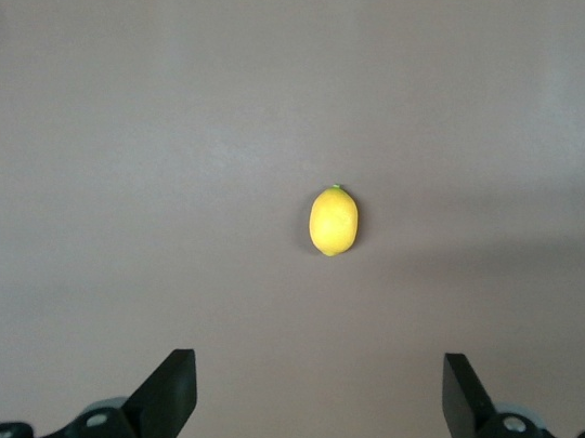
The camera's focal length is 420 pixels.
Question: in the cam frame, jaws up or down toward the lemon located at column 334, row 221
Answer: up

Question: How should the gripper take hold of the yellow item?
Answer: Gently, around its middle from both sides

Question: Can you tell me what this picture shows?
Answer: A yellow lemon, possibly a fake one, sits alone on a plain greyish surface, with two black gripper fingers at the bottom edge of the view.

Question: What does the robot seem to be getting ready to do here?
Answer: Probably pick up the lemon

